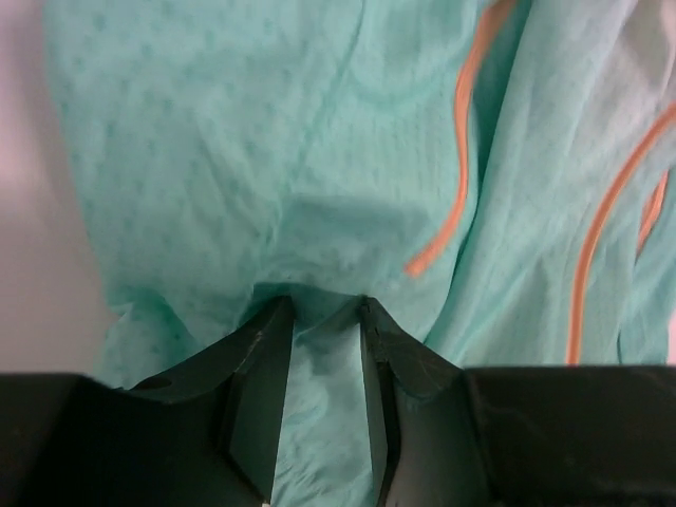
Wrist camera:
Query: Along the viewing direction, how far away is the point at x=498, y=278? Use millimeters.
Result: Close to 178mm.
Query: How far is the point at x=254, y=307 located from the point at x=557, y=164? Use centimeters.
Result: Straight line: 13.8cm.
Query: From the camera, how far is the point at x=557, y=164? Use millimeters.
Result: 173mm or so.
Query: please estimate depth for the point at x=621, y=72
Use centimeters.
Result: Estimated at 18.8cm.
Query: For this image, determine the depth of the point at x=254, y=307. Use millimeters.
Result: 134mm or so.
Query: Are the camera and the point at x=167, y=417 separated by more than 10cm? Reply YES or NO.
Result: NO.
